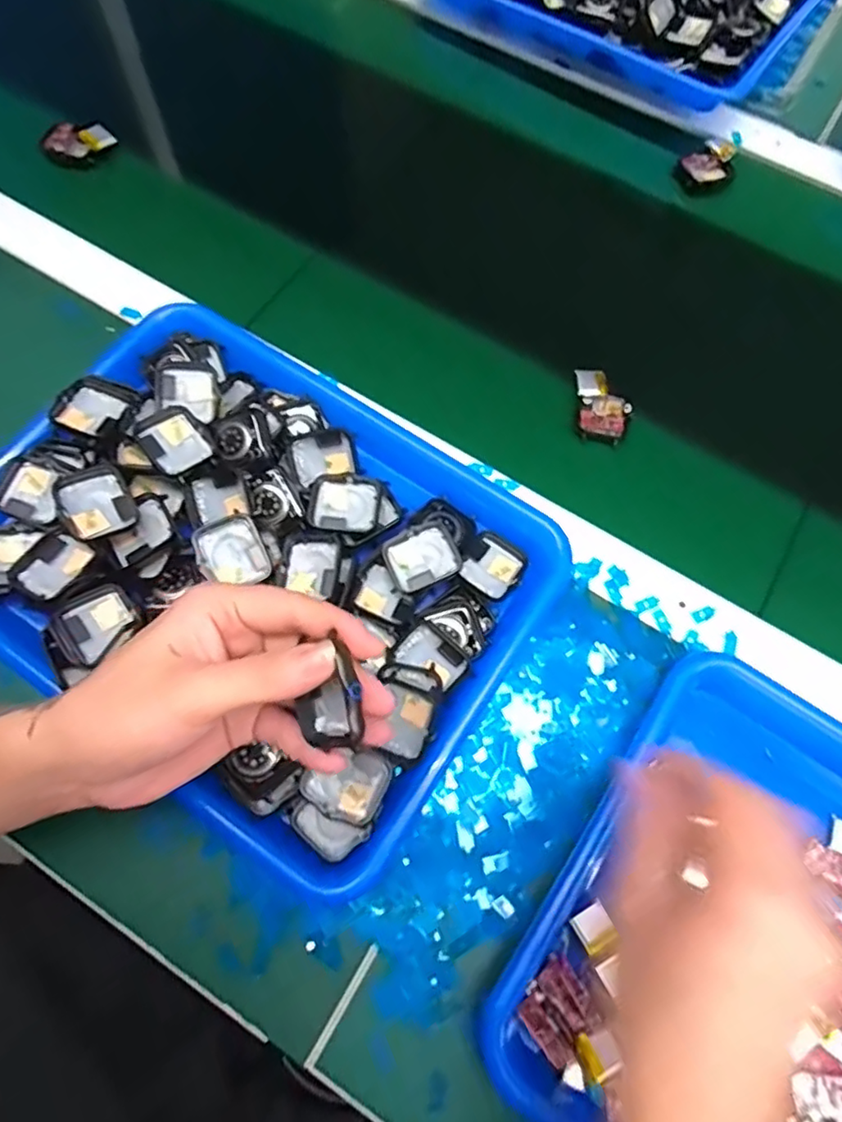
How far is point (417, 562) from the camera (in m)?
0.362
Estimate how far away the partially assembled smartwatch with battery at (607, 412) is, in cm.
42.6
